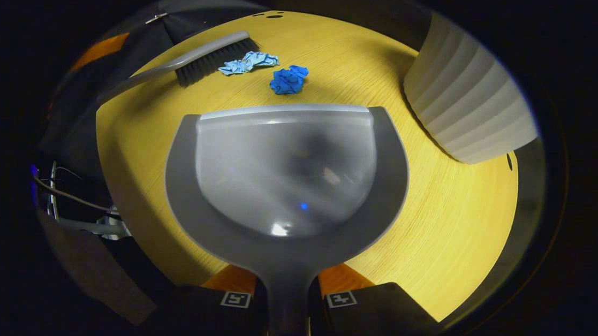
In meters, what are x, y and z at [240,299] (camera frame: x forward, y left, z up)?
(0.055, 0.027, -0.072)

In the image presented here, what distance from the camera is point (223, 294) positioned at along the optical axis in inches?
2.23

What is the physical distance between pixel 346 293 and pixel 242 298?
5.2cm

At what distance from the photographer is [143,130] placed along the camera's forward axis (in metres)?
0.156

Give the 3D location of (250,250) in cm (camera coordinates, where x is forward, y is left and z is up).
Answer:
(11.4, 3.6, -7.2)

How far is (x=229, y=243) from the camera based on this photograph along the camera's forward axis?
0.368 feet

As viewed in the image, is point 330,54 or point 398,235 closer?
point 398,235

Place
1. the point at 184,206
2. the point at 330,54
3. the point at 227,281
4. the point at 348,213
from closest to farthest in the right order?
the point at 227,281 < the point at 184,206 < the point at 348,213 < the point at 330,54

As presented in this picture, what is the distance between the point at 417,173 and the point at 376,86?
5.60 inches

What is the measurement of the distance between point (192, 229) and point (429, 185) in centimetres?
25.2

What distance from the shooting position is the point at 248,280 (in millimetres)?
80

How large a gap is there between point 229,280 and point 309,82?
0.235m

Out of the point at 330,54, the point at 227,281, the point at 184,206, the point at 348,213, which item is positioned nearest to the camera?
the point at 227,281

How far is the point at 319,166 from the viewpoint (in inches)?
6.28

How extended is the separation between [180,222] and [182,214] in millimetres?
11

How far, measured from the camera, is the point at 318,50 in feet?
0.704

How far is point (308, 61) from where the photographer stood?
0.201 m

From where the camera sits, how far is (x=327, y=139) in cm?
16.3

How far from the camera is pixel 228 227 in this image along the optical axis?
0.134 m

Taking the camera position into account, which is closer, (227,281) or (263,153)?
(227,281)

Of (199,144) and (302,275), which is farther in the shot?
(199,144)

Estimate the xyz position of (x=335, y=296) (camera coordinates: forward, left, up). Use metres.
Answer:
(0.061, -0.020, -0.071)

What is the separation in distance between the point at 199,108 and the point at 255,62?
0.324 ft
